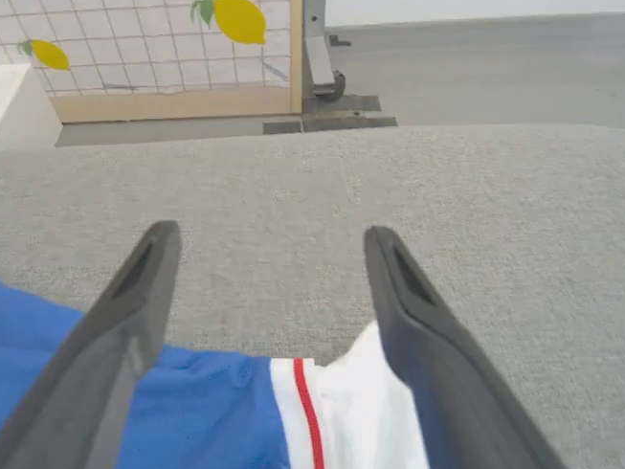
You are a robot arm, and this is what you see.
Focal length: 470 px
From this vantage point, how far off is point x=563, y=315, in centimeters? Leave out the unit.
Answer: 26.9
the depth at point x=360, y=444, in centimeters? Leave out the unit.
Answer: 21.8
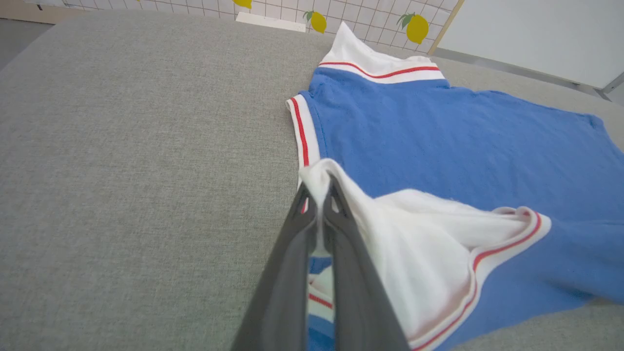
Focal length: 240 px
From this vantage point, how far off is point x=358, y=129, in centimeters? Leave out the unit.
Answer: 22.9
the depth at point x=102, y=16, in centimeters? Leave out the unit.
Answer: 29.8
